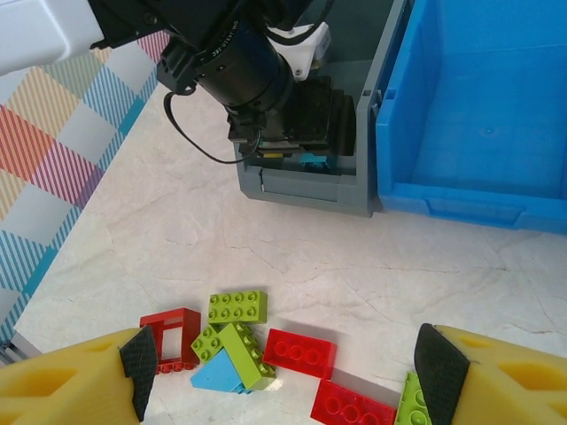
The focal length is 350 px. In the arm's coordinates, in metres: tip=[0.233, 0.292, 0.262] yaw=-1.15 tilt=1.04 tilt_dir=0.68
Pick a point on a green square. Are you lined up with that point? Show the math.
Green square: at (412, 409)
Going straight down, the gripper lands at: (404, 391)
Gap right in the image ≈ 0.004 m
Gap up in the image ≈ -0.013 m
Image right, in the arm's axes = (cos(yaw), sin(yaw)) = (cos(-1.15), sin(-1.15)) = (0.408, -0.913)
Image up, in the arm's axes = (-sin(yaw), cos(yaw)) = (0.913, 0.408)
Move = gap right × image right + gap up × image up = 0.004 × (0.408, -0.913) + (-0.013) × (0.913, 0.408) = (-0.010, -0.009) m
Target = tip + move = (0.233, 0.292) + (-0.010, -0.009) = (0.223, 0.283) m
Distance to move = √((-0.010)² + (-0.009)²) = 0.013 m
Lined up (within 0.02 m)? 0.013 < 0.02, so yes
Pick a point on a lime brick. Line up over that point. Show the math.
Lime brick: at (257, 374)
Going straight down, the gripper lands at: (404, 391)
Gap right in the image ≈ -0.124 m
Gap up in the image ≈ 0.017 m
Image right, in the arm's axes = (cos(yaw), sin(yaw)) = (cos(-1.15), sin(-1.15)) = (0.408, -0.913)
Image up, in the arm's axes = (-sin(yaw), cos(yaw)) = (0.913, 0.408)
Move = gap right × image right + gap up × image up = -0.124 × (0.408, -0.913) + 0.017 × (0.913, 0.408) = (-0.035, 0.120) m
Target = tip + move = (0.233, 0.292) + (-0.035, 0.120) = (0.198, 0.412) m
Distance to move = √((-0.035)² + 0.120²) = 0.125 m
Lined up to begin with (within 0.02 m)? 0.125 ≥ 0.02, so no
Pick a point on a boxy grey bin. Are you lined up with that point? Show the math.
Boxy grey bin: at (357, 22)
Going straight down, the gripper lands at: (404, 391)
Gap right in the image ≈ 0.025 m, ignoring height (the point only appears left of the landing spot because of the viewpoint)
Gap up in the image ≈ 0.396 m
Image right, in the arm's axes = (cos(yaw), sin(yaw)) = (cos(-1.15), sin(-1.15)) = (0.408, -0.913)
Image up, in the arm's axes = (-sin(yaw), cos(yaw)) = (0.913, 0.408)
Move = gap right × image right + gap up × image up = 0.025 × (0.408, -0.913) + 0.396 × (0.913, 0.408) = (0.372, 0.139) m
Target = tip + move = (0.233, 0.292) + (0.372, 0.139) = (0.605, 0.431) m
Distance to move = √(0.372² + 0.139²) = 0.397 m
Lined up (within 0.02 m)? 0.397 ≥ 0.02, so no
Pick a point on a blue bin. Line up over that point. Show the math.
Blue bin: at (471, 123)
Going straight down, the gripper lands at: (404, 391)
Gap right in the image ≈ 0.113 m
Gap up in the image ≈ 0.248 m
Image right, in the arm's axes = (cos(yaw), sin(yaw)) = (cos(-1.15), sin(-1.15)) = (0.408, -0.913)
Image up, in the arm's axes = (-sin(yaw), cos(yaw)) = (0.913, 0.408)
Move = gap right × image right + gap up × image up = 0.113 × (0.408, -0.913) + 0.248 × (0.913, 0.408) = (0.273, -0.002) m
Target = tip + move = (0.233, 0.292) + (0.273, -0.002) = (0.506, 0.290) m
Distance to move = √(0.273² + (-0.002)²) = 0.273 m
Lined up to begin with (within 0.02 m)? 0.273 ≥ 0.02, so no
